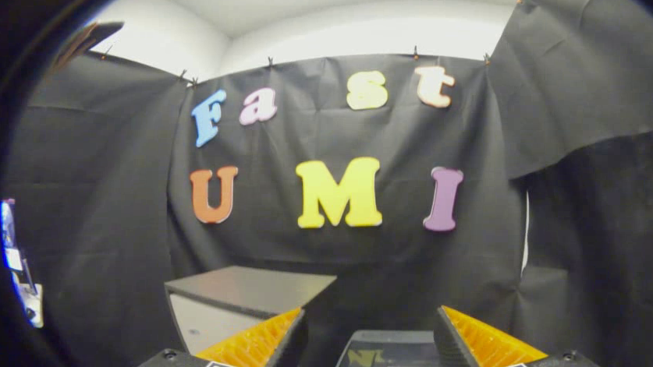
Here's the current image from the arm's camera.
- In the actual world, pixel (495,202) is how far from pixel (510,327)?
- about 620 mm
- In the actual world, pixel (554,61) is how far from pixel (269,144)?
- about 1206 mm
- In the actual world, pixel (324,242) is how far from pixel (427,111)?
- about 795 mm
